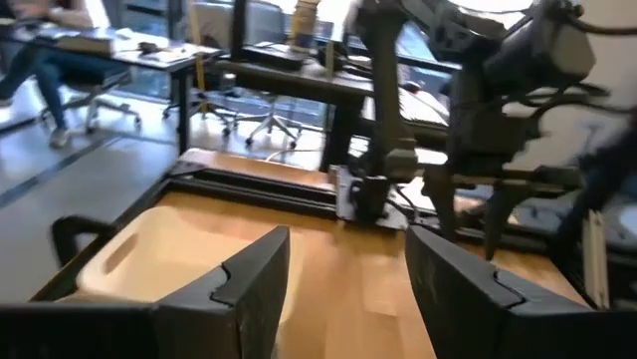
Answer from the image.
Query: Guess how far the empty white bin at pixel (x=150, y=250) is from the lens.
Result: approximately 38.5 cm
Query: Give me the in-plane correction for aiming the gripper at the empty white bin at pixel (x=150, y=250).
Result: 21.6 cm to the left, 15.2 cm down
